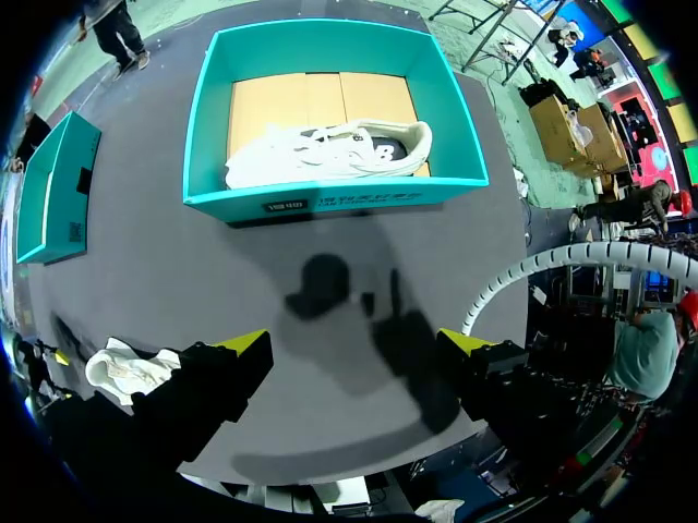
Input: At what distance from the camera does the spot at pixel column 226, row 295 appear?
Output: I'd say 32.1 centimeters.
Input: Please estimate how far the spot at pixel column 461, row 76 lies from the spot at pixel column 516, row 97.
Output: Estimated: 203.5 centimeters.
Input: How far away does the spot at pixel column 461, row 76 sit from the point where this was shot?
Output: I'd say 43.5 centimeters.
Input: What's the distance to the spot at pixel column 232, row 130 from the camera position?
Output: It's about 31.7 centimeters away.
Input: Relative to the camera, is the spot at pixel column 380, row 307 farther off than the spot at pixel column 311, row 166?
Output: Yes.
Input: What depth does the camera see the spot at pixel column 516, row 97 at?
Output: About 150.2 centimeters from the camera.
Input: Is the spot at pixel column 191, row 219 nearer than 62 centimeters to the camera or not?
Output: Yes.
